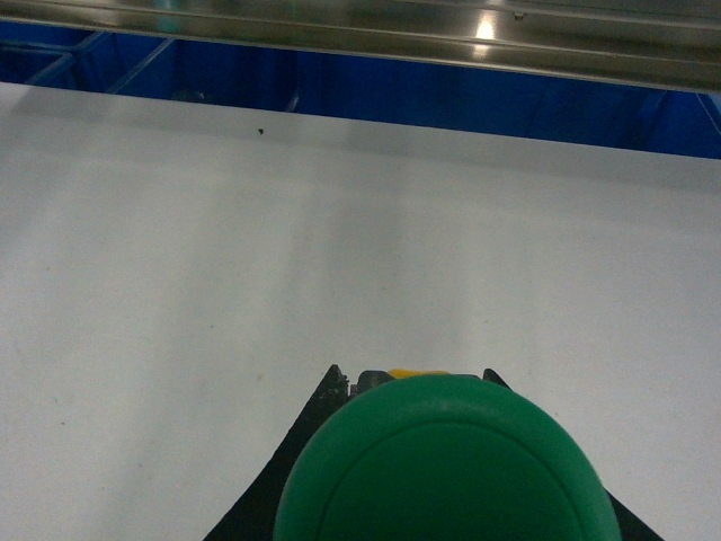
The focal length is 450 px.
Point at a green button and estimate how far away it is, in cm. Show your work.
Pixel: (446, 468)
Opposite edges: (297, 457), (586, 457)
Size in the image = 586 - 297 = 289 px
Actual size ≈ 4.2 cm
Depth = focal length * actual size / size in the image = 450 * 4.2 / 289 = 6.5 cm
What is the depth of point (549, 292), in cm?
28.1
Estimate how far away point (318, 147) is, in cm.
34.7
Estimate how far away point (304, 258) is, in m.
0.291
